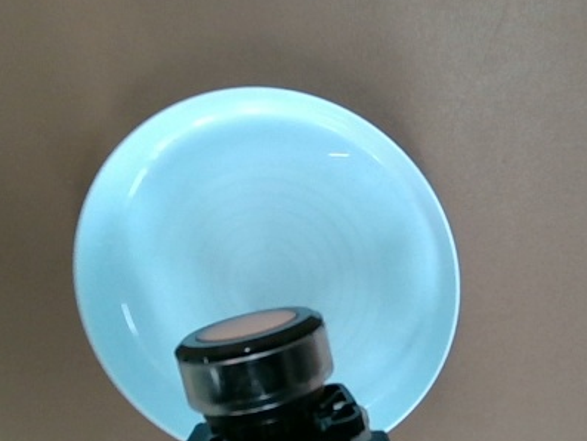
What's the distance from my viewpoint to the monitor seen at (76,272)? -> can't see any monitor
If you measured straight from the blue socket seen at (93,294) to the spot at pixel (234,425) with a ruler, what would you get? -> no blue socket in this image
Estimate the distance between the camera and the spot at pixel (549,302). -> approximately 26.2 cm
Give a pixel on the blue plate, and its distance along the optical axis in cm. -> (266,221), 27.3 cm
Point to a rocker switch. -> not visible
